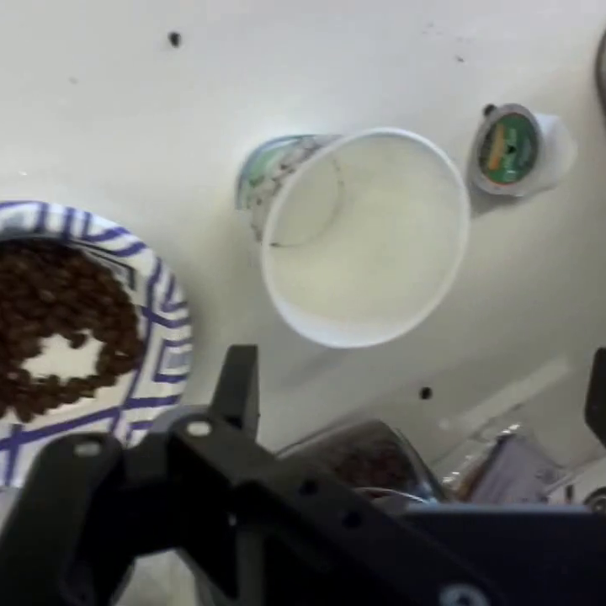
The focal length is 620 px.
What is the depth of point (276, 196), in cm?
25.1
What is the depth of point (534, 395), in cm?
45.9
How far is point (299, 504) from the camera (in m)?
0.09
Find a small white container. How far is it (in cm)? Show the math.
Pixel: (554, 153)
Edge pixels: (474, 139), (568, 170)
Size in the image = √((568 − 474)² + (170 − 139)²) = 99 px
Physical size ≈ 5.4 cm
Depth = focal length × physical size / size in the image = 620 × 5.4 / 99 = 33.8 cm
